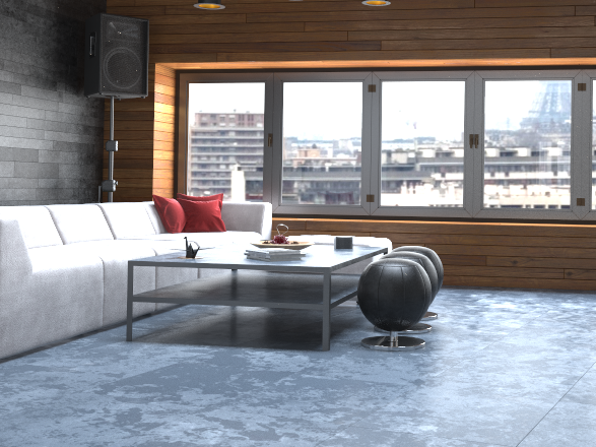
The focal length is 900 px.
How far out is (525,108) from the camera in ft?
26.1

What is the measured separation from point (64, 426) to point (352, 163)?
5.45 meters

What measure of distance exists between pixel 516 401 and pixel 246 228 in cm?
458

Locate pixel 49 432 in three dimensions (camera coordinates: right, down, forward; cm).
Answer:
(-84, 70, 320)

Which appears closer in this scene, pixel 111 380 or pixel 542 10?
pixel 111 380

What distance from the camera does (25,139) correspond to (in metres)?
7.42

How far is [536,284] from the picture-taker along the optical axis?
7.52 m

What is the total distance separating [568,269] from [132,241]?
3.57m

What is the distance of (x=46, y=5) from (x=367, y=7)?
2.70 meters

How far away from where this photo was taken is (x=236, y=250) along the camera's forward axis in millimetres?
5778

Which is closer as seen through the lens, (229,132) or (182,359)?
(182,359)

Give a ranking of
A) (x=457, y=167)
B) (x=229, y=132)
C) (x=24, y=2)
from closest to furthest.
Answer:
(x=24, y=2)
(x=457, y=167)
(x=229, y=132)

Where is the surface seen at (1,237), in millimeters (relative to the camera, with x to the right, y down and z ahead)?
(-1360, 58, 4322)

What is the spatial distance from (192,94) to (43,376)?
16.8ft

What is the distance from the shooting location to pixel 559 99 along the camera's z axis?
7.86 m

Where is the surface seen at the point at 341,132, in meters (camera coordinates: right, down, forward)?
(0.41, -0.85, 8.44)

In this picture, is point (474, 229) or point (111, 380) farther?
point (474, 229)

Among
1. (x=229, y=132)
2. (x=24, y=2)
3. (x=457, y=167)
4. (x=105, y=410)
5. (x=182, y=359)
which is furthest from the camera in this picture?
(x=229, y=132)

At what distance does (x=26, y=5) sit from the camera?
735 cm

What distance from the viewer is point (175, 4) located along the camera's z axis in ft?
27.4

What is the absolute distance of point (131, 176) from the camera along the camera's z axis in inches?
336

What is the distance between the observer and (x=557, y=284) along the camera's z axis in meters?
7.47

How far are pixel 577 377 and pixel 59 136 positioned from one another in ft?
17.3
